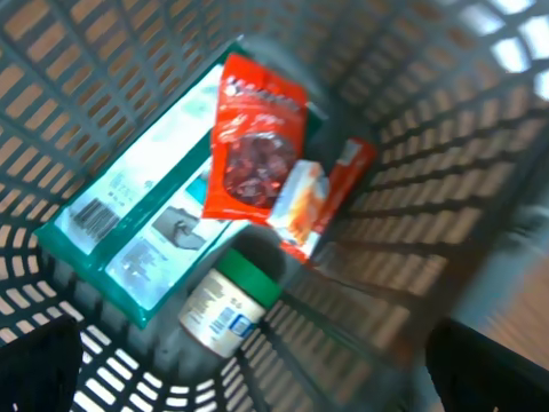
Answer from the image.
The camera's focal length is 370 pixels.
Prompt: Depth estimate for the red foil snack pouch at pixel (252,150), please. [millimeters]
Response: Around 369mm.

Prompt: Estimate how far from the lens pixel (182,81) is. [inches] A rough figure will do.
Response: Roughly 15in from the viewpoint.

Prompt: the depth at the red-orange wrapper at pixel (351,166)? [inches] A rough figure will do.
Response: Depth: 17in.

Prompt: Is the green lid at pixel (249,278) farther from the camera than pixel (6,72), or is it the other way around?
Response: The more distant is the green lid at pixel (249,278).

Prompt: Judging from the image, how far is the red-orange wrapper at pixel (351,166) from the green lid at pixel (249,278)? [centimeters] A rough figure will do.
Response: It comes to 18cm.

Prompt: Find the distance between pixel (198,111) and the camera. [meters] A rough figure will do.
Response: Somewhere near 0.39m.

